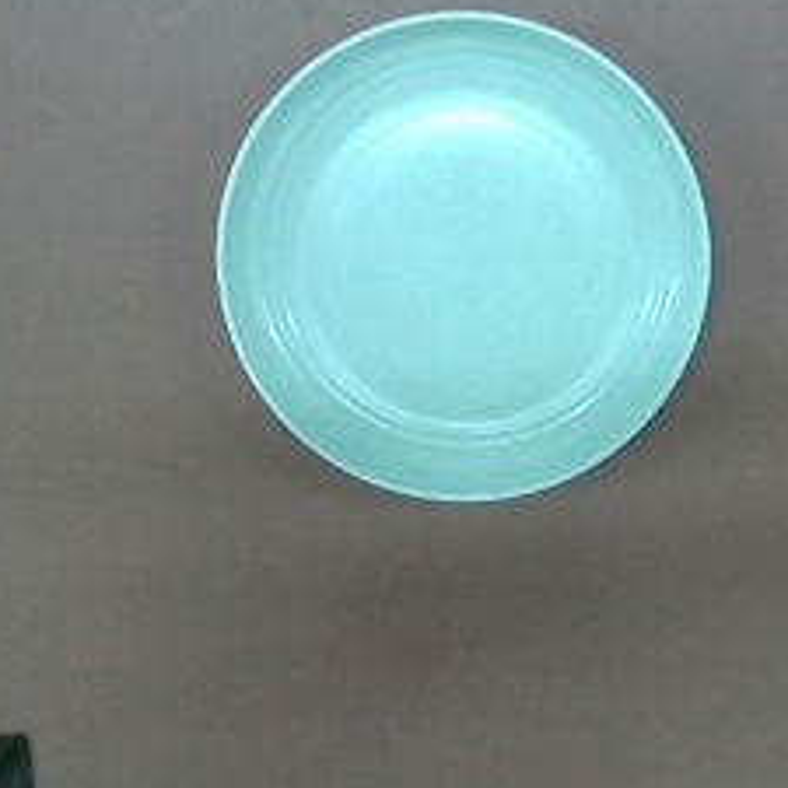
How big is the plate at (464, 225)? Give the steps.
Actual size ≈ 19.7 cm
Opposite edges: (218, 257), (709, 257)
Apparent size = 709 − 218 = 491 px
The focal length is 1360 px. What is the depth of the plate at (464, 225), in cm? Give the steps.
Distance = focal length × actual size / apparent size = 1360 × 19.7 / 491 = 54.6 cm
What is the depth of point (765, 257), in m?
0.57
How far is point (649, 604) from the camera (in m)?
0.59
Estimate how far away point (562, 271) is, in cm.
56.1
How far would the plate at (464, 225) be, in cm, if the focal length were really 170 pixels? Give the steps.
Distance = focal length × actual size / apparent size = 170 × 19.7 / 491 = 6.8 cm
